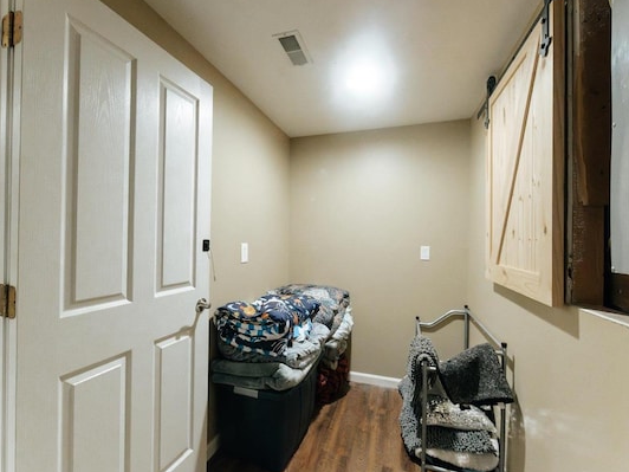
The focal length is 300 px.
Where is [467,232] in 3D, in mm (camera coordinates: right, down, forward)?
(1284, -29, 2615)

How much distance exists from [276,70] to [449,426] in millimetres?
2348

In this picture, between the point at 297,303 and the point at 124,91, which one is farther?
the point at 297,303

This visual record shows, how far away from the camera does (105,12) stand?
1.03m

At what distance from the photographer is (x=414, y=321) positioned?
8.92 ft

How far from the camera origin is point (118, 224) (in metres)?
1.08

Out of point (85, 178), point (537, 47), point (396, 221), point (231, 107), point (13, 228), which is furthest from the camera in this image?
point (396, 221)

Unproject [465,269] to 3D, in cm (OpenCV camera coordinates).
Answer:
(127, 28, 263)

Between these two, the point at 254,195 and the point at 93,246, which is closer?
the point at 93,246

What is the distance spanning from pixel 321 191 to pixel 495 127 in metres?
1.54

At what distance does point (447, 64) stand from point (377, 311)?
6.53 feet

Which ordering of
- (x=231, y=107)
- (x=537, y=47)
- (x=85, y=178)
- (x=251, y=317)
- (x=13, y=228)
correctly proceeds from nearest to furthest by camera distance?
(x=13, y=228)
(x=85, y=178)
(x=537, y=47)
(x=251, y=317)
(x=231, y=107)

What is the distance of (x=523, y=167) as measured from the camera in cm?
142

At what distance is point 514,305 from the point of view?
159cm

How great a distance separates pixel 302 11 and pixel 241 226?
1.33 m

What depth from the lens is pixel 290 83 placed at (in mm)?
2023

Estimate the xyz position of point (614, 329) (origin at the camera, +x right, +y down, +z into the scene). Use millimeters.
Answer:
(802, 252, 852)

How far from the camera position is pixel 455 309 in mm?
2640

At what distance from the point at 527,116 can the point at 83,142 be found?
175 cm

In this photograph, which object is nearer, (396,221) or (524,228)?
(524,228)

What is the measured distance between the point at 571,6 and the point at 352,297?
91.0 inches

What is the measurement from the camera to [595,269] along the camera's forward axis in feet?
3.42

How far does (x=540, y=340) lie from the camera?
4.26ft
